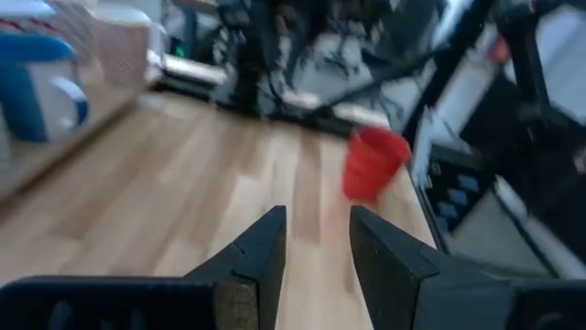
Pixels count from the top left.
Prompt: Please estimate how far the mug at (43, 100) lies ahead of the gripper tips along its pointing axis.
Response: 22.1 centimeters

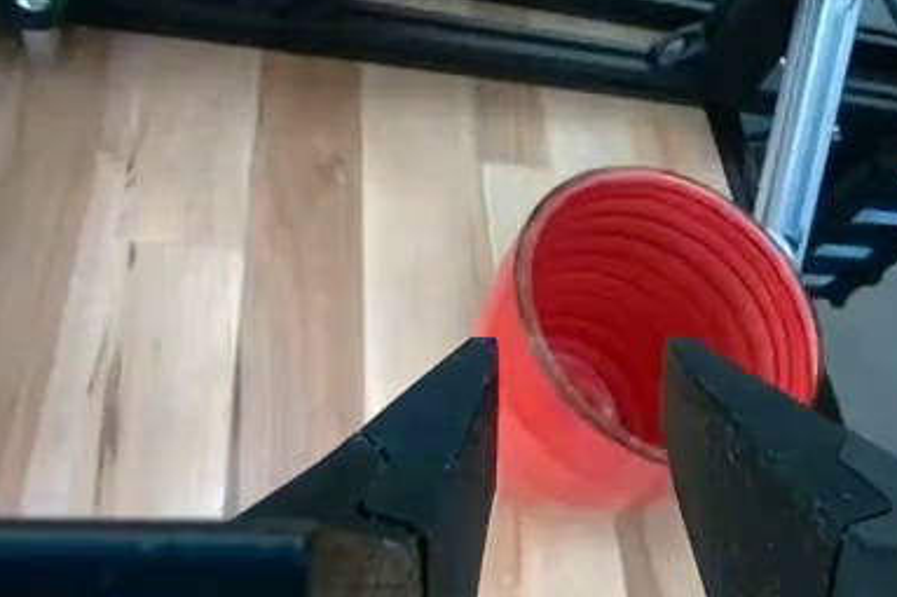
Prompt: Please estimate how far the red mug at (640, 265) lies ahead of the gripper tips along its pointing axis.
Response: 12.3 centimeters

